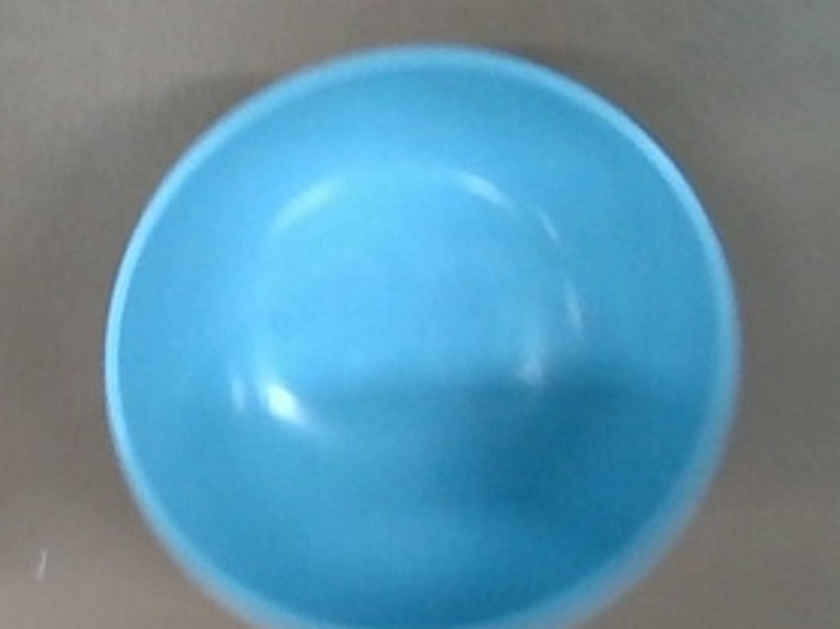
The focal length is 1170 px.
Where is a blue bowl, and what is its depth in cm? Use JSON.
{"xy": [420, 359], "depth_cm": 29.5}
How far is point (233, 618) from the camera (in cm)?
32.8
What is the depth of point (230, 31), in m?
0.280
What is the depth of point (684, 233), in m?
0.257
